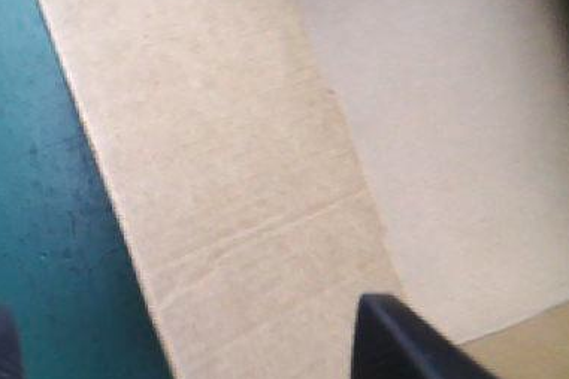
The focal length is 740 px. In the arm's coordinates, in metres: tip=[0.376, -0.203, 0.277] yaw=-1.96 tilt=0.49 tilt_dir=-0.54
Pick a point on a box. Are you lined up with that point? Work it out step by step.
Box: at (342, 66)
Where the gripper would land: (148, 288)
Gap right in the picture ≈ 0.087 m
Gap up in the picture ≈ 0.094 m
Picture right, in the arm's axes = (cos(yaw), sin(yaw)) = (cos(-1.96), sin(-1.96)) = (-0.379, -0.925)
Picture up, in the arm's axes = (-sin(yaw), cos(yaw)) = (0.925, -0.379)
Move = gap right × picture right + gap up × picture up = 0.087 × (-0.379, -0.925) + 0.094 × (0.925, -0.379) = (0.054, -0.116) m
Goal = tip + move = (0.376, -0.203) + (0.054, -0.116) = (0.430, -0.319) m
Length of the move = √(0.054² + (-0.116)²) = 0.128 m
Lined up (within 0.02 m)? 0.128 ≥ 0.02, so no
